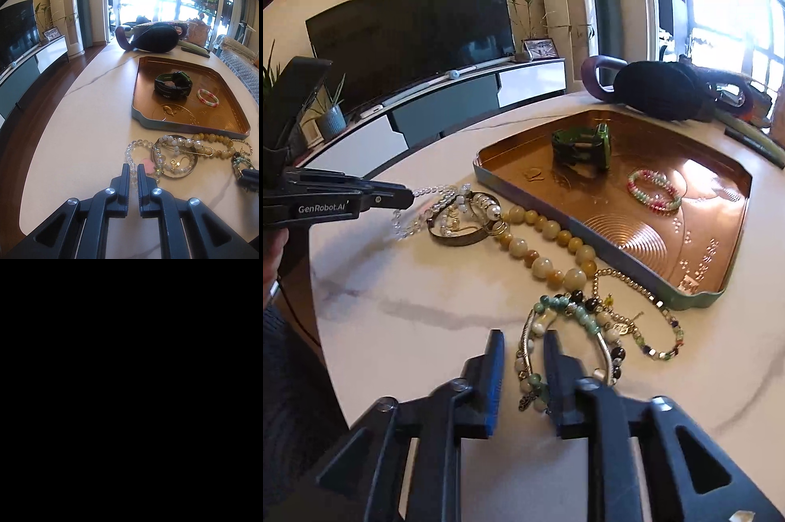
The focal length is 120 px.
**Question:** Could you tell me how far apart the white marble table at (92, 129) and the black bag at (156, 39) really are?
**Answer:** 34.7 centimeters

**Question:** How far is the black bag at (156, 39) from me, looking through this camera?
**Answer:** 31.1 centimeters

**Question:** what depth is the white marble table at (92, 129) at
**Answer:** 17.9 centimeters

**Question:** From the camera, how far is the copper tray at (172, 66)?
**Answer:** 30.7 centimeters

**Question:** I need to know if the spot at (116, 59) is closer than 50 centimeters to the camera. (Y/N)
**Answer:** Y

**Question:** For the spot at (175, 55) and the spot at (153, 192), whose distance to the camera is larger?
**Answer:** the spot at (175, 55)

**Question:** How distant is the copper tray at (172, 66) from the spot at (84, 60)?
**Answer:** 141.4 centimeters

